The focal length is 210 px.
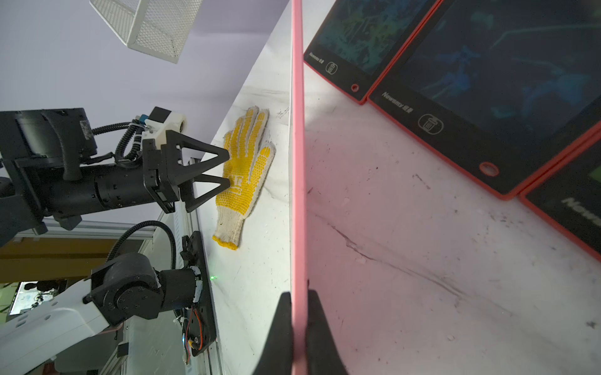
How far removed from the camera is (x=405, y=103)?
0.641 feet

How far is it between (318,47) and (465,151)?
22.7cm

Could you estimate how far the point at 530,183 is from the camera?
0.133m

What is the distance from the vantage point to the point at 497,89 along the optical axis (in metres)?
0.152

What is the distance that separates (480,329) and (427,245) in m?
0.055

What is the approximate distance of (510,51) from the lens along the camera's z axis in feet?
0.495

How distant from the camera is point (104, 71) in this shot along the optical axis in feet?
1.246

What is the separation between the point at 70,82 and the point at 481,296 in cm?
61.9

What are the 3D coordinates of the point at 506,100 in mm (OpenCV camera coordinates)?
(147, -55, 147)

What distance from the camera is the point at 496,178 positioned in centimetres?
14.3

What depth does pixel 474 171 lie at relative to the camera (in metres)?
0.152

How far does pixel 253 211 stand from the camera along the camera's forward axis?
32.8 centimetres

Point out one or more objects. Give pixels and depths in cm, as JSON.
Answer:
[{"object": "yellow-dotted glove", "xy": [243, 168], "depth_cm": 35.9}]

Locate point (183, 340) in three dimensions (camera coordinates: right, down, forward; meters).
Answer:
(-0.201, 0.260, 0.374)

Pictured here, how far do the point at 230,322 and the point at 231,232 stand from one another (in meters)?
0.124

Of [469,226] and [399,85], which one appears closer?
[469,226]

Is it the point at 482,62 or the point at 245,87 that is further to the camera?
the point at 245,87

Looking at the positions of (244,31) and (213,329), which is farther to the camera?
(244,31)
